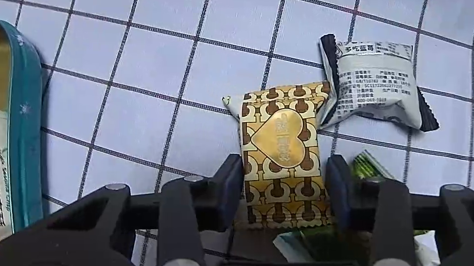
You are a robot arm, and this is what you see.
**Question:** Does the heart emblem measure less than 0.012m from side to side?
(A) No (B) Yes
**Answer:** (A)

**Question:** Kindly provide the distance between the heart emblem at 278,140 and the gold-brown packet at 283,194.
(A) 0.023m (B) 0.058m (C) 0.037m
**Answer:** (A)

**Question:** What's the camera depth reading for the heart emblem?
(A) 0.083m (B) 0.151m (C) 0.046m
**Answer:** (B)

